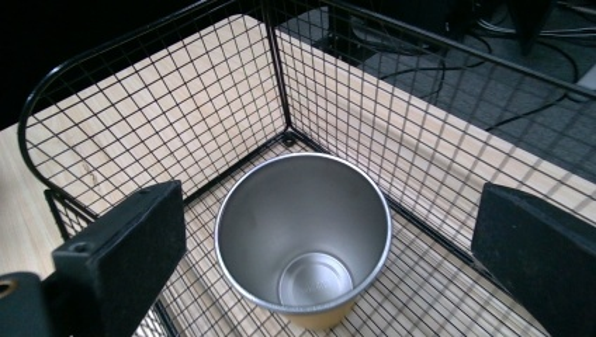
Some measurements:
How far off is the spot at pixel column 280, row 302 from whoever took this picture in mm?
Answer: 234
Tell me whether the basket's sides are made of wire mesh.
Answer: Yes, they are.
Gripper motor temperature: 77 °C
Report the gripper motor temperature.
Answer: The gripper motor temperature is 77 °C.
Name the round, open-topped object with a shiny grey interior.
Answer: A metal cup.
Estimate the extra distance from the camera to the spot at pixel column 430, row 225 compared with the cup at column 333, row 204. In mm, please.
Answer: 63
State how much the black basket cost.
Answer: Can't tell from the photo.
